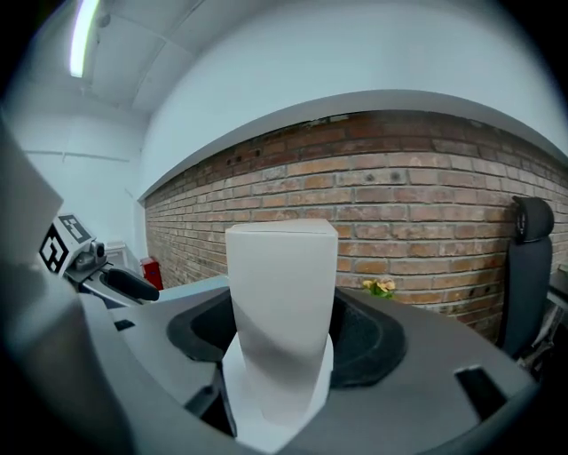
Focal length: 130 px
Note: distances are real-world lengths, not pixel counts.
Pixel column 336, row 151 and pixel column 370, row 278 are 460 millimeters apart.
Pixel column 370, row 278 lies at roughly 395 millimeters from the camera.
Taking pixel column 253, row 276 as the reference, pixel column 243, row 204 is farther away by 558 millimeters.
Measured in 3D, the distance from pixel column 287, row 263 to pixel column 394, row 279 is 505 millimeters.
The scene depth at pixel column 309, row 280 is 60 millimeters.
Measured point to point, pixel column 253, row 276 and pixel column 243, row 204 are 598 millimeters apart.
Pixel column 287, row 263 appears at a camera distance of 60 millimeters.
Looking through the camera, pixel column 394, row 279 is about 358 millimeters away.
